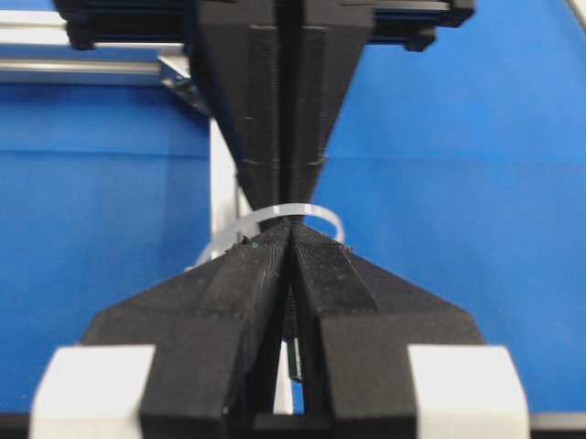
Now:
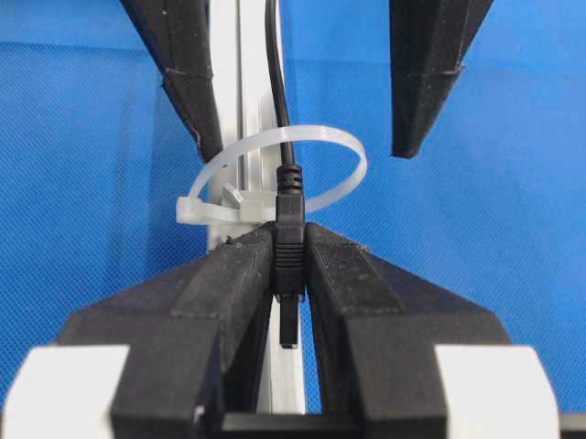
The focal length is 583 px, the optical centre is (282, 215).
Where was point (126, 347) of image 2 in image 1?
on the gripper
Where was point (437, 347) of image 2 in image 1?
on the gripper
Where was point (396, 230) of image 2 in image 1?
hidden
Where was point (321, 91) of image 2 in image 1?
hidden
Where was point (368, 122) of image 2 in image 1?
[348, 206]
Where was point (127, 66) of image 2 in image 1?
[143, 166]
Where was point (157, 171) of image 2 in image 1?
[170, 252]
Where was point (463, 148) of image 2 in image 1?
[431, 225]
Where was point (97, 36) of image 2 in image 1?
[118, 143]
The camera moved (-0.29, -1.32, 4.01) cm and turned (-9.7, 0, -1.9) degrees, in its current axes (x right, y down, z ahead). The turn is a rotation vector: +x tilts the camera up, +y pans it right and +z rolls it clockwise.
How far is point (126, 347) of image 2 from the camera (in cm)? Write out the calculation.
Same point in image 1: it moves with the camera, so can't triangulate
Depth by eye ≈ 6.9 cm
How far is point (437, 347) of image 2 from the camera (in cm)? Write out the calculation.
Same point in image 1: it moves with the camera, so can't triangulate
Depth by eye ≈ 6.9 cm
